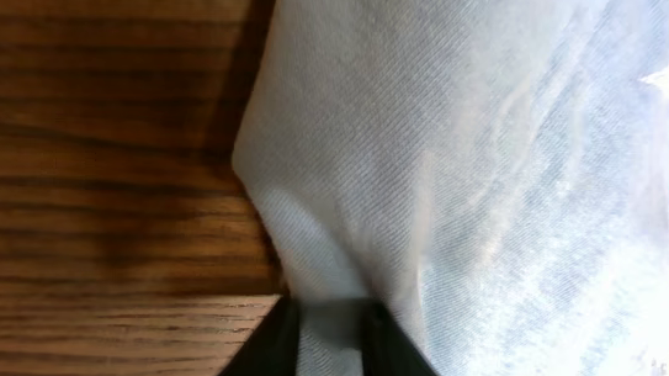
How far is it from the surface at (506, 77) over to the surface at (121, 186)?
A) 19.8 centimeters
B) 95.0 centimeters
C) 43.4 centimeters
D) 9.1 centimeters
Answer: D)
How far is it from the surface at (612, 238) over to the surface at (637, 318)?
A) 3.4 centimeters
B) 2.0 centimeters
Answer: A)
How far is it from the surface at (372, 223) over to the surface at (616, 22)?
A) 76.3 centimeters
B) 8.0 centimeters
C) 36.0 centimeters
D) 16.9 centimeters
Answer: B)
